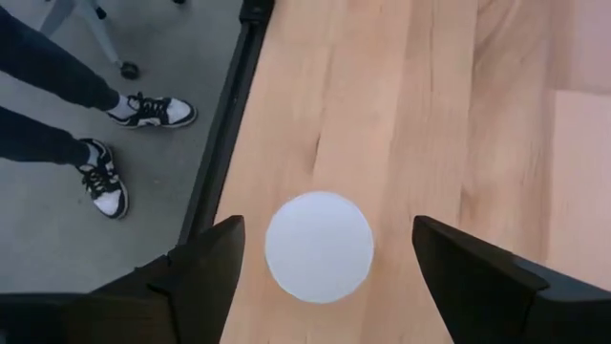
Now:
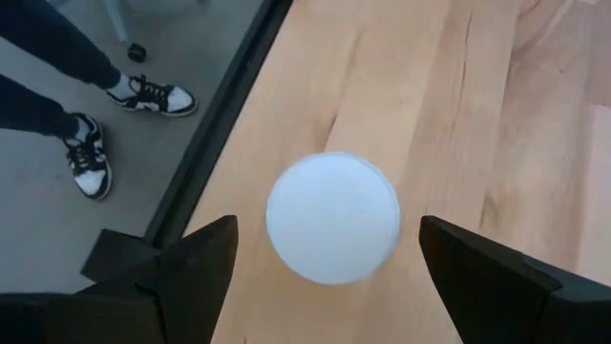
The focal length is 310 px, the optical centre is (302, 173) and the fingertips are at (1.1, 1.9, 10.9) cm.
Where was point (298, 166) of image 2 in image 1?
[289, 205]
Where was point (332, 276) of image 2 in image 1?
[324, 295]
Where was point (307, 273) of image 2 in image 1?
[302, 296]
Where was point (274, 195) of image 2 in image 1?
[271, 229]
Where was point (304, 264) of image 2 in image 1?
[299, 288]
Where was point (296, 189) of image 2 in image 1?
[287, 228]
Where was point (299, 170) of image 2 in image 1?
[290, 210]
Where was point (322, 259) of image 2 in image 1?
[314, 283]
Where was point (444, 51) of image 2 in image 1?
[410, 61]
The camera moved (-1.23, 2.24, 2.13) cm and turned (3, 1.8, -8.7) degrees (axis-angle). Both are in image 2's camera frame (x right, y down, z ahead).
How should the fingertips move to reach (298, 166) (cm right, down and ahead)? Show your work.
Match in image 1: (289, 205)
Lens distortion: small
With the camera's turn undone = (289, 205) rotated by (-3, -1.8, 8.7) degrees = (273, 218)
Shift in y = 218 - 166 = 52 px
Pixels from centre = 218 - 173 = 45 px
Depth = (focal length × move down - pixels from centre × move ahead) / shift = (310 × 2.24 - 45 × 2.13) / 52 = (694.4 - 95.85) / 52 = 598.55 / 52 = 11.5 cm
Right of the camera = (x - centre x) × depth / focal length = (298 - 302) × 11.5 / 310 = -0.1 cm
Down from the camera = (y - centre y) × depth / focal length = (166 - 173) × 11.5 / 310 = -0.3 cm
Offset = (right, down, depth) - fingertips = (-0.1, -0.3, 11.5) - (1.1, 1.9, 10.9) = (-1.2, -2.2, 0.6) cm
Would the fingertips close on that exact spot? maybe
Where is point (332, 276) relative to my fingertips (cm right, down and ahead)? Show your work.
Match in image 1: (324, 295)
Lens distortion: small
With the camera's turn undone = (324, 295) rotated by (-3, -1.8, 8.7) degrees = (294, 315)
Shift in y = 315 - 276 = 39 px
Pixels from centre = 315 - 173 = 142 px
Depth = (focal length × move down - pixels from centre × move ahead) / shift = (310 × 2.24 - 142 × 2.13) / 39 = (694.4 - 302.46) / 39 = 391.94 / 39 = 10.0 cm
Right of the camera = (x - centre x) × depth / focal length = (332 - 302) × 10.0 / 310 = 1.0 cm
Down from the camera = (y - centre y) × depth / focal length = (276 - 173) × 10.0 / 310 = 3.3 cm
Offset = (right, down, depth) - fingertips = (1.0, 3.3, 10.0) - (1.1, 1.9, 10.9) = (-0.1, 1.4, -0.9) cm
Would the fingertips close on that exact spot? maybe
